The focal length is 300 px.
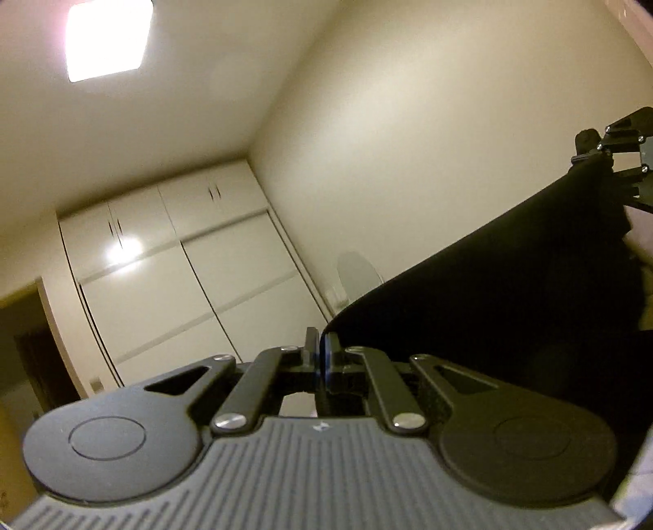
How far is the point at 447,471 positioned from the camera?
0.048m

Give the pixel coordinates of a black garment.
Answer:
[509,294]

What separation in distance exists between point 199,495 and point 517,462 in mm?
62

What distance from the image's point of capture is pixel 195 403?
0.228ft

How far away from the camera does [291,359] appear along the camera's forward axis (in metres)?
0.111

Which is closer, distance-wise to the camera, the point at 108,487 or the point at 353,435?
the point at 108,487

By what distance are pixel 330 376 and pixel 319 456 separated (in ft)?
0.164

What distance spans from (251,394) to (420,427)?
0.148 ft

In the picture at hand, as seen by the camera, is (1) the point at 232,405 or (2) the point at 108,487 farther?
(1) the point at 232,405

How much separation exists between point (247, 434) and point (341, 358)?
0.056 meters

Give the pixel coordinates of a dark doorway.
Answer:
(32, 346)

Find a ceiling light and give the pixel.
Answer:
(108, 38)

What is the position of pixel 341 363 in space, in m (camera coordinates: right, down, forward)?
(0.006, 0.034, 0.109)

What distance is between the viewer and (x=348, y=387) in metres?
0.104

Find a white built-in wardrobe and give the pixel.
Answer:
[176, 261]

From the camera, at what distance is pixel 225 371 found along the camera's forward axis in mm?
90

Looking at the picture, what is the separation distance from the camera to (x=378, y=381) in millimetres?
83

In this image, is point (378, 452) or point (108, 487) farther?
point (378, 452)

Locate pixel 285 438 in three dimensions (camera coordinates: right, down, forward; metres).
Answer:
(-0.009, 0.037, 0.060)

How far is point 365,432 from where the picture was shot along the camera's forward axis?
0.062 m

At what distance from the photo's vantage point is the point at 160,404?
0.212 ft
